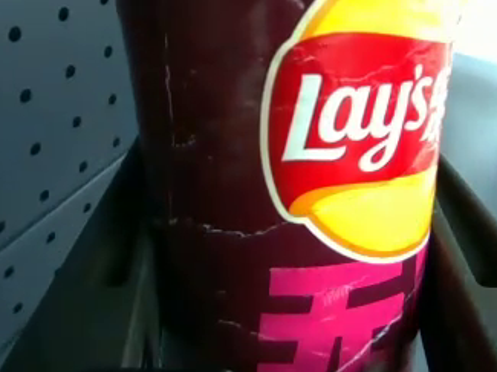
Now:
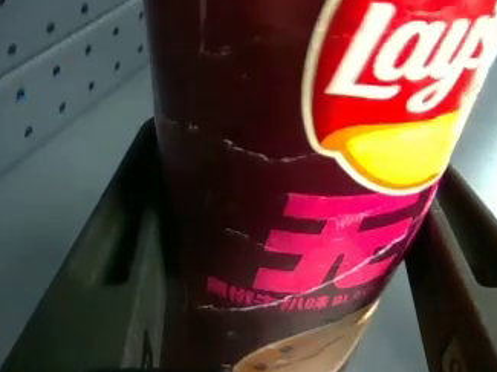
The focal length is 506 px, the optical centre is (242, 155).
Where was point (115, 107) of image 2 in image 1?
hidden
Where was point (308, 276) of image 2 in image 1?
moved
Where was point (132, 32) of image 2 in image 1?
hidden
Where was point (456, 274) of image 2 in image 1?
on the gripper
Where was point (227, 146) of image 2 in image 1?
on the gripper
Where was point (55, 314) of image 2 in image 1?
on the gripper
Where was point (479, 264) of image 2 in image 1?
on the gripper
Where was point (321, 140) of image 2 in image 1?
moved
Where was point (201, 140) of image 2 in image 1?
on the gripper
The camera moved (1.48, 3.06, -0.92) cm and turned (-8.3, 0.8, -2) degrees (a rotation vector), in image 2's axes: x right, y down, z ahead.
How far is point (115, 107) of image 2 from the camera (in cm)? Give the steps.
In image 1: hidden, so can't triangulate
Estimated depth ≈ 30.0 cm
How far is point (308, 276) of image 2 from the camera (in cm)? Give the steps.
In image 1: it moved, so can't triangulate
Estimated depth ≈ 8.3 cm
